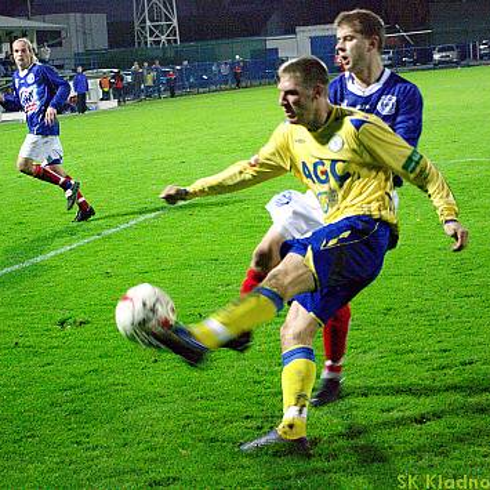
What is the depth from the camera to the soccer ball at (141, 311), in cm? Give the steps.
Edges: (145, 282), (145, 346)
Physical span parallel to the image plane ~ 25.8 cm
Span in the image = 346 - 282 = 64 px
Focal length ~ 1050 px
Distance = focal length * physical span / span in the image = 1050 * 25.8 / 64 = 423.3 cm
